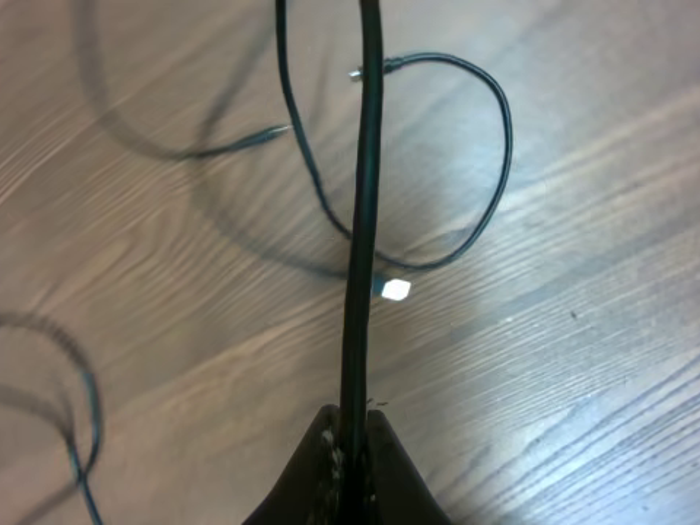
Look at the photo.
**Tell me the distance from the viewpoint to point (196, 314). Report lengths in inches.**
~15.3 inches

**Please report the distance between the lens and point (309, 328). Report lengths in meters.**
~0.373 meters

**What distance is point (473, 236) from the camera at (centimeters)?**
~34.2 centimeters

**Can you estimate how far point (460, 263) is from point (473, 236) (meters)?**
~0.021 meters

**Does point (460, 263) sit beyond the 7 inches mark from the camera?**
yep

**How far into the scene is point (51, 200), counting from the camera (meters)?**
~0.399 meters

